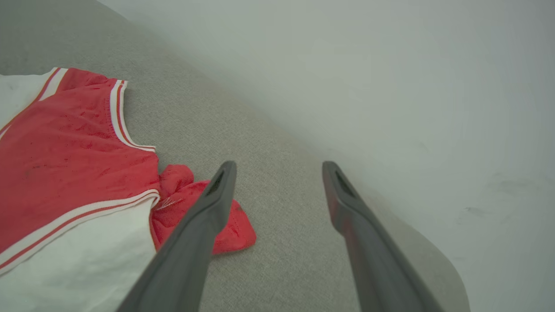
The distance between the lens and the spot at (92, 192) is 185 millimeters.
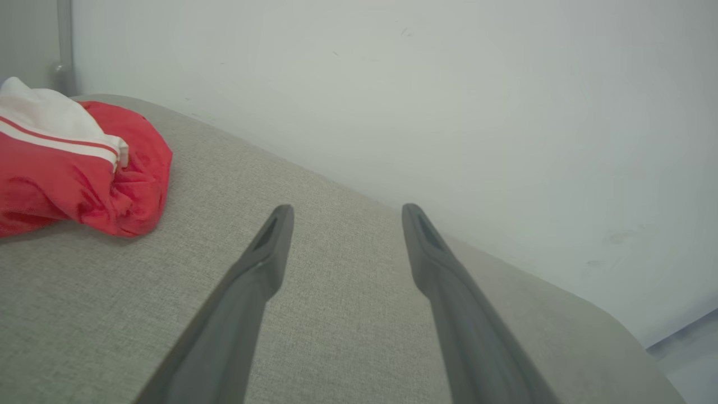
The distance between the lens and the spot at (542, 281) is 511 millimeters.
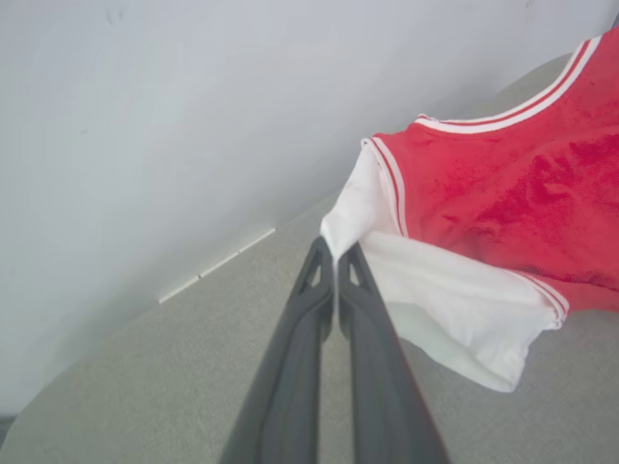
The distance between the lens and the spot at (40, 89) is 348 millimeters.
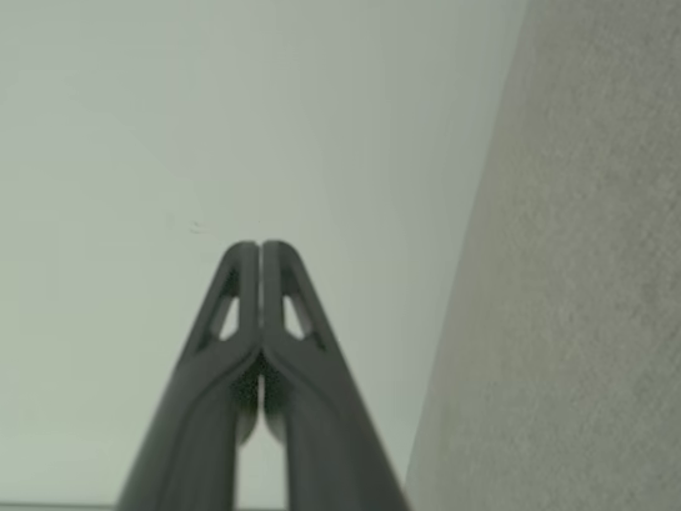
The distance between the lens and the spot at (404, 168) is 602 millimeters.
